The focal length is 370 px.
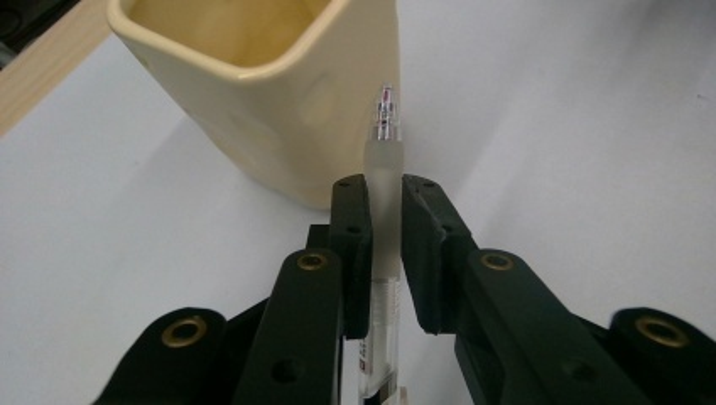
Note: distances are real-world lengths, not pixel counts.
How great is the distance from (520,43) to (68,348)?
316mm

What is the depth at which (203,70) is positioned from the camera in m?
0.108

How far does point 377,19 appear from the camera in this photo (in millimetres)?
130

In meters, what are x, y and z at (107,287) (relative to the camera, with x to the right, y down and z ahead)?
(-0.141, 0.048, 0.205)

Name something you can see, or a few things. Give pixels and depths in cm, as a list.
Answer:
- cream cup [262,93]: 10.8 cm

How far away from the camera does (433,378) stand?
16.6 cm

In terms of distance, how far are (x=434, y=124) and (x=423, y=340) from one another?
0.396ft

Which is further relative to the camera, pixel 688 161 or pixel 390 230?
pixel 688 161

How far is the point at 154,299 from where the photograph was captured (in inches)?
7.81

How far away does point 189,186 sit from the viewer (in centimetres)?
22.3

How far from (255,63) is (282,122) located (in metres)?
0.086

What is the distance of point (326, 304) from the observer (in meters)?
0.060

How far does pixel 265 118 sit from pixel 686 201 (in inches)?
8.05

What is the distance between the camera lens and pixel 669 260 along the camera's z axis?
0.172 meters

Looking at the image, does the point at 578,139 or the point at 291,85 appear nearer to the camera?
the point at 291,85

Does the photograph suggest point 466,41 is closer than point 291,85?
No

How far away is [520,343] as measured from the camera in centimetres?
5.1

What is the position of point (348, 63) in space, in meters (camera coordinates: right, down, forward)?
(-0.003, -0.048, 0.127)
